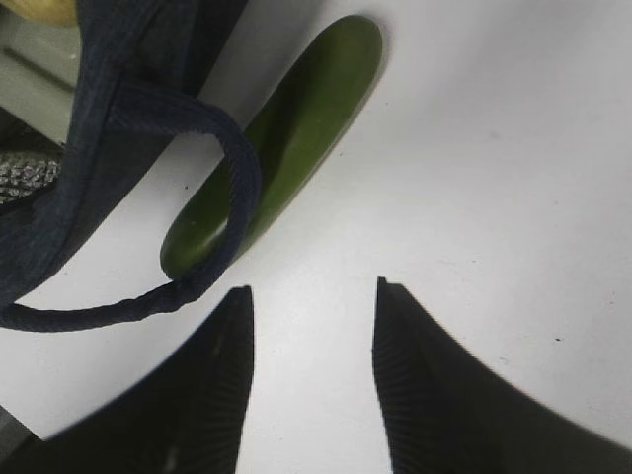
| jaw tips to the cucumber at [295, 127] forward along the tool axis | 0.137 metres. |
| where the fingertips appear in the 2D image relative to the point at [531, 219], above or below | Below. |
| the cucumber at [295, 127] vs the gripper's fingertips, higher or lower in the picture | Higher. |
